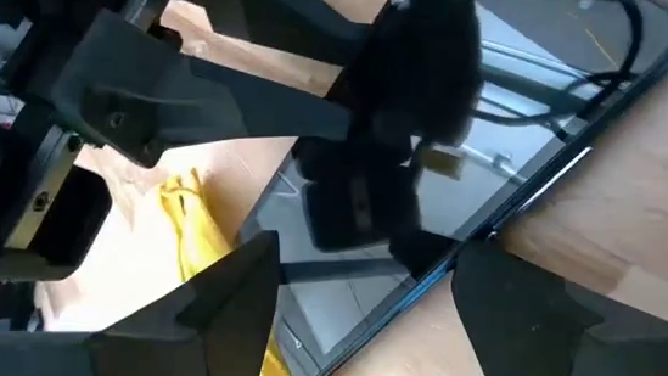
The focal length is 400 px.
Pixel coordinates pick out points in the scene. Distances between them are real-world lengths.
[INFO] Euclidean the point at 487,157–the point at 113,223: 32 centimetres
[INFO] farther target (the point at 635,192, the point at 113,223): the point at 113,223
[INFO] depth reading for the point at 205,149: 23 centimetres
